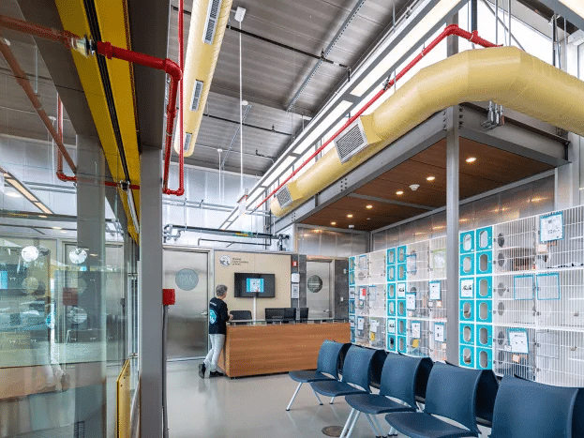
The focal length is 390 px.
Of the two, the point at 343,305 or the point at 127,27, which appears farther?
the point at 343,305

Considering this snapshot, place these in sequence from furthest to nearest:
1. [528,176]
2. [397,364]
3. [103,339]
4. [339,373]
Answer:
[528,176], [339,373], [397,364], [103,339]

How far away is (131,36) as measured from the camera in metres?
1.95

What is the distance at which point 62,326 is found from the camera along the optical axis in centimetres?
140

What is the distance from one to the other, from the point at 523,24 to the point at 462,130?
9.94ft

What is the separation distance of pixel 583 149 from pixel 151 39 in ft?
23.4

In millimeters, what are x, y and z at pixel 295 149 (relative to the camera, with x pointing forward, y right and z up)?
(6719, 67, 1199)

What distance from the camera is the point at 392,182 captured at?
24.8 feet

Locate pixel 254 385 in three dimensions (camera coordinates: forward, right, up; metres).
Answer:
(6.43, -0.62, -2.74)

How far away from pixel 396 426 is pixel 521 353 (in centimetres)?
372

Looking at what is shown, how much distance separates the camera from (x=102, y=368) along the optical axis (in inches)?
82.5

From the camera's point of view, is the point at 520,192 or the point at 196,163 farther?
the point at 196,163

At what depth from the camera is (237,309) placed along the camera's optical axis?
10282mm

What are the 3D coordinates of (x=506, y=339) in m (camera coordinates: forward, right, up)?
(6.00, 3.35, -1.88)

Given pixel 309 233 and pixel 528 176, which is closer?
pixel 528 176

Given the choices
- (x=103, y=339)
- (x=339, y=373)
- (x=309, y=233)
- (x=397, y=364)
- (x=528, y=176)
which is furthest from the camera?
(x=309, y=233)

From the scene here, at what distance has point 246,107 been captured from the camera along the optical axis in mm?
8971

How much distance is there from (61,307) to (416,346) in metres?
7.79

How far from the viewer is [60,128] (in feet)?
5.07

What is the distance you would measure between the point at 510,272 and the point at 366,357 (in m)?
3.11

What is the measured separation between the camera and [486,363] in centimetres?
626

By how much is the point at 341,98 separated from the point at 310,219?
262 inches

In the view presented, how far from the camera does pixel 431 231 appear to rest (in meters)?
10.2
